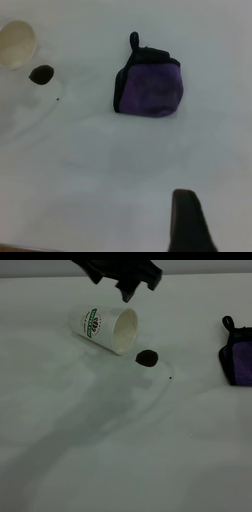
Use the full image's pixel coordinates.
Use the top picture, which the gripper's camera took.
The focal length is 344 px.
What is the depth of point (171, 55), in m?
0.62
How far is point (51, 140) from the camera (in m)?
0.55
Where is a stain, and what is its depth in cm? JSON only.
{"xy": [42, 73], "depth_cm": 61.9}
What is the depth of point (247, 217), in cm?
46.4
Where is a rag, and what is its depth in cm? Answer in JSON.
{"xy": [148, 88], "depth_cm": 56.1}
